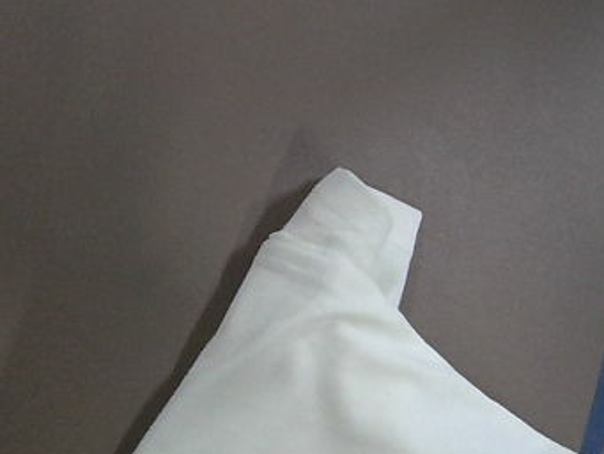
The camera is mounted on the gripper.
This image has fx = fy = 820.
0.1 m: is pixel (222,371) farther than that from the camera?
yep

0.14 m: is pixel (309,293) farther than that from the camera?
yep

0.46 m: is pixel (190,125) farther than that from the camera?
nope

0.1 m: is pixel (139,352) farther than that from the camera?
yep

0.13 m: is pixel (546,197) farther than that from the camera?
yep

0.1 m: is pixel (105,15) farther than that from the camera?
yep

